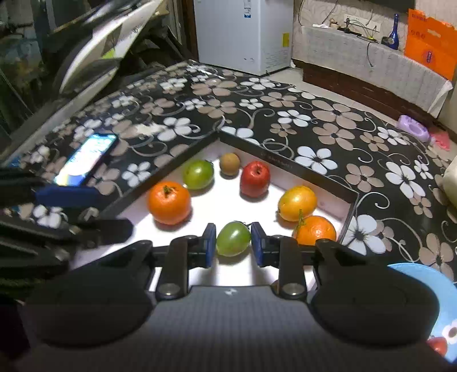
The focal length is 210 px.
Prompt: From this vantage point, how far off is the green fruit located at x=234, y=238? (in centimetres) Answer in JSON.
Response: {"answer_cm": 14.3}

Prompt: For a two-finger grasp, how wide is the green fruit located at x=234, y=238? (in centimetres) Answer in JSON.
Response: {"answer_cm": 2.8}

